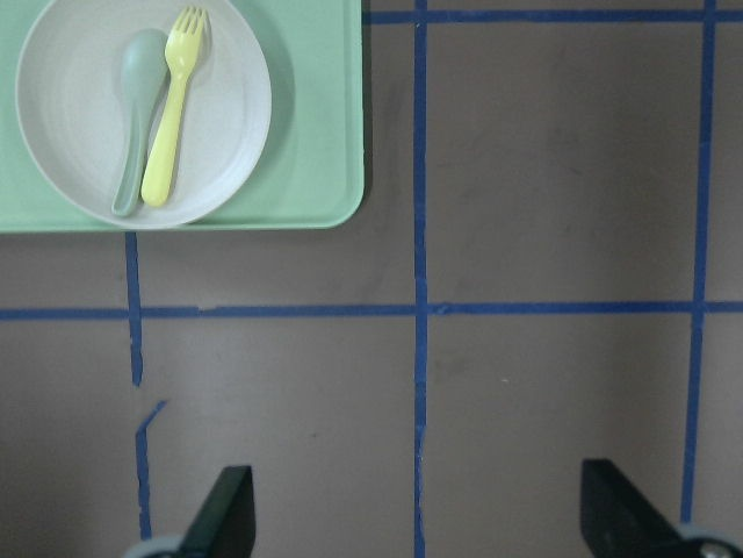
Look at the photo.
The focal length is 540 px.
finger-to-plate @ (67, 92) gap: 437 mm
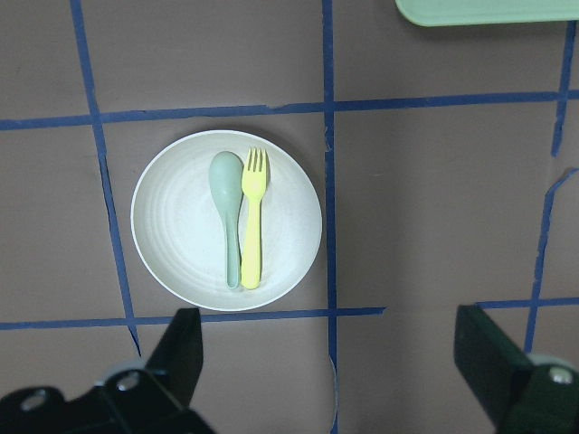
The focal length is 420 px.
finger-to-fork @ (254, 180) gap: 290 mm
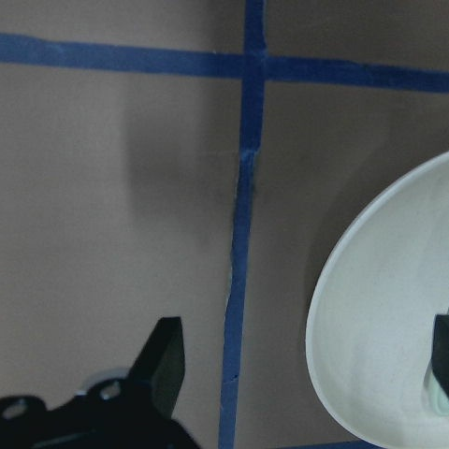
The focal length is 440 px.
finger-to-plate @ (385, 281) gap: 104 mm
